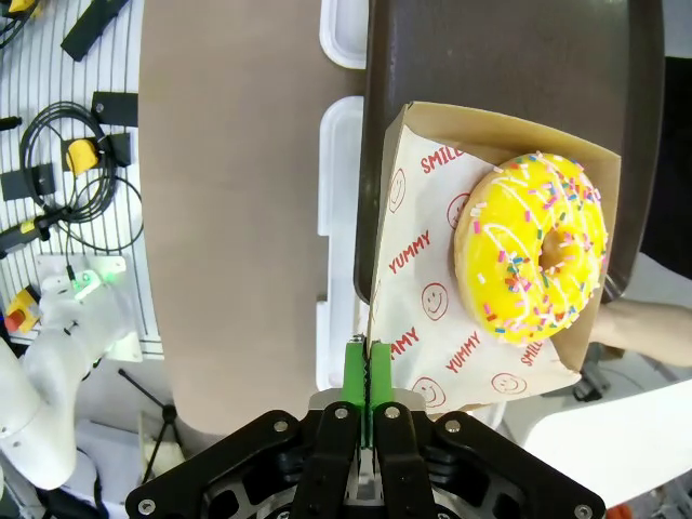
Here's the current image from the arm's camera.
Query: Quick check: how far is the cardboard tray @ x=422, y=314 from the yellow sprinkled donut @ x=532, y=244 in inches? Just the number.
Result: 2.5
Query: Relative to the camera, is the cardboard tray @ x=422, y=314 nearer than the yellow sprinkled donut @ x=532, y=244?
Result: no
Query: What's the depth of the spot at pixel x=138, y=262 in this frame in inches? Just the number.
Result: 26.6
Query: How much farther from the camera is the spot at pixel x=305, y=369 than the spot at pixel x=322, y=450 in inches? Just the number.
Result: 20.6
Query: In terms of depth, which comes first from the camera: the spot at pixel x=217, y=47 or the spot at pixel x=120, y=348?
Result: spot at pixel x=217, y=47
